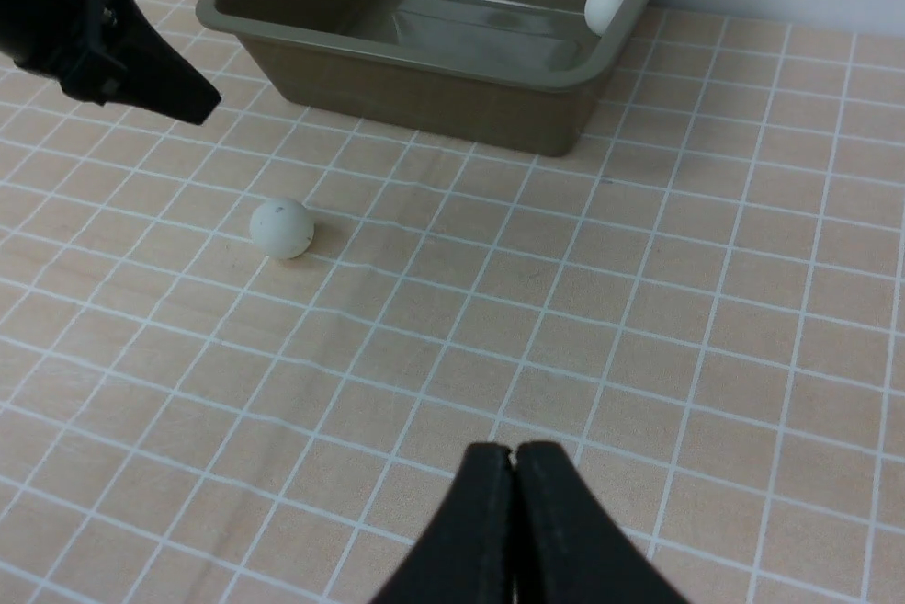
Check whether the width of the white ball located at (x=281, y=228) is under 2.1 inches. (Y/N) Y
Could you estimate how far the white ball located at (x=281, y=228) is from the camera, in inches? 21.0 inches
